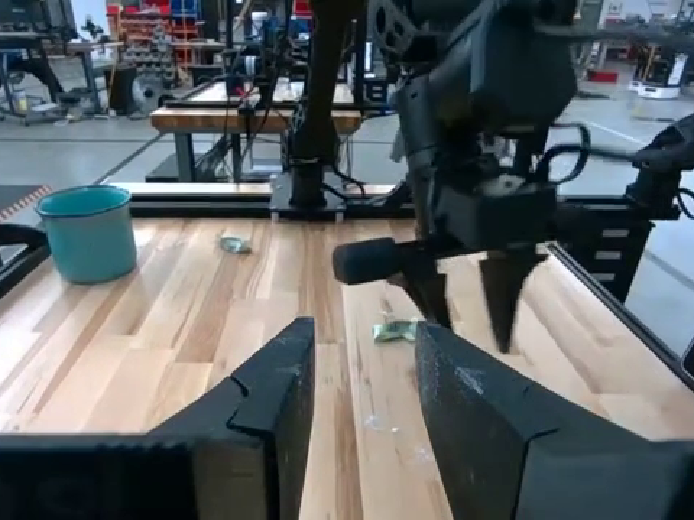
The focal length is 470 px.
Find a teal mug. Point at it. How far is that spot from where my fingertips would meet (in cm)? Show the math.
Where the fingertips would meet: at (372, 346), depth ≈ 11.0 cm
Teal mug: at (101, 257), depth ≈ 57.9 cm
Forward = object depth − fingertip depth = 57.9 − 11.0 = 46.9 cm
Right of the fingertips ≈ -29.1 cm
Down from the fingertips ≈ -2.7 cm
Distance = √(forward² + right² + down²) = √(46.9² + (-29.1)² + (-2.7)²) = 55.3 cm
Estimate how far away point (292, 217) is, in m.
0.786
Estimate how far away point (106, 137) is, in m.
4.854
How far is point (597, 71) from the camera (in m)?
5.223
